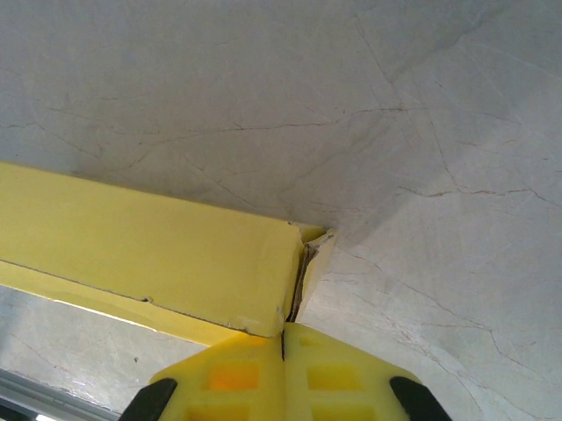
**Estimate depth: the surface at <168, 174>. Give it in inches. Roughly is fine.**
Approx. 9 in.

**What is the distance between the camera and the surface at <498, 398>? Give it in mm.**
Approx. 212 mm.

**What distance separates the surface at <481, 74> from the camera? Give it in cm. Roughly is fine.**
Approx. 18 cm.

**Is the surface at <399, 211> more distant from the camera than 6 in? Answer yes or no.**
Yes.

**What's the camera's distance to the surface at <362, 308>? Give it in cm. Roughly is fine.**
Approx. 22 cm.

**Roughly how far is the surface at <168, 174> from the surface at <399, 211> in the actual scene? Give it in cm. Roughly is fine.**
Approx. 16 cm.

